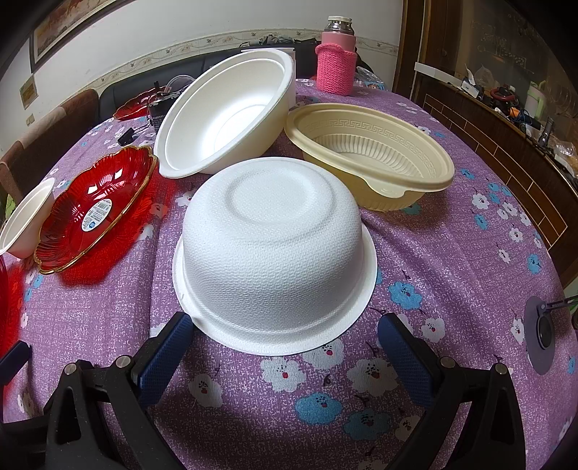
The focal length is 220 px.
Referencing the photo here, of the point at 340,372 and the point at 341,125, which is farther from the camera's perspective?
the point at 341,125

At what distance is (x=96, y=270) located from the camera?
12.2cm

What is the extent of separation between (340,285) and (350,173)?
0.207 ft

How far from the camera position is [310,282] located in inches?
3.52

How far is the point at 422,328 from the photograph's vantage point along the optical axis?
0.11m

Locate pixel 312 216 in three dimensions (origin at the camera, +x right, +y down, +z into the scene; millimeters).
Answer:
(12, -15, 96)

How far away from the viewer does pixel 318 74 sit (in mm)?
350

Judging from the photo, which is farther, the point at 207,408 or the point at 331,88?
the point at 331,88

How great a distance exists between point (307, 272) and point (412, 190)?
3.34 inches

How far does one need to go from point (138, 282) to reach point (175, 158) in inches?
4.59

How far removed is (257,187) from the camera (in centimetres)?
10.8

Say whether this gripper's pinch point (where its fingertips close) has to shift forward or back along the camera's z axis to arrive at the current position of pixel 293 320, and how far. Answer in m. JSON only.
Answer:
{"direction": "back", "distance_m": 0.030}

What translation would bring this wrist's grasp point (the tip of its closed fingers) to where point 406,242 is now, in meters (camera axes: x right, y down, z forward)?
(0.087, -0.042, 0.015)

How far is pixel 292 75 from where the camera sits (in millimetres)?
121

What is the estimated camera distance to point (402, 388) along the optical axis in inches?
3.50

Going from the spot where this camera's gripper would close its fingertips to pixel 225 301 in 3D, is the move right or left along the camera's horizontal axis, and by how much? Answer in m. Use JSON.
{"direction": "left", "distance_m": 0.028}

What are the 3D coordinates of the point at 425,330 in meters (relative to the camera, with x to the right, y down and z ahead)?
(0.084, 0.049, 0.108)

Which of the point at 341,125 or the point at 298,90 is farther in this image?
the point at 298,90

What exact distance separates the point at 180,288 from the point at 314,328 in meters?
0.08

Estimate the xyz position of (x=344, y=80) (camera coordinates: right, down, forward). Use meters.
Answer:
(0.117, -0.338, 0.335)

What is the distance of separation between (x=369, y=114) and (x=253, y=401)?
0.872 feet

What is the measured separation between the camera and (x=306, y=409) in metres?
0.09

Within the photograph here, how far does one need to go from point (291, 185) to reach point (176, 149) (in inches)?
5.71

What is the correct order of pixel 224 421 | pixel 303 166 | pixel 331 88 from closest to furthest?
1. pixel 224 421
2. pixel 303 166
3. pixel 331 88

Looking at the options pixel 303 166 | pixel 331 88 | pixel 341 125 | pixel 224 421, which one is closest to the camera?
pixel 224 421

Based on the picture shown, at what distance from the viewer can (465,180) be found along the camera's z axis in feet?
0.65

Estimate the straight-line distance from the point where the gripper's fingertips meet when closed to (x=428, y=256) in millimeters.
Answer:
108
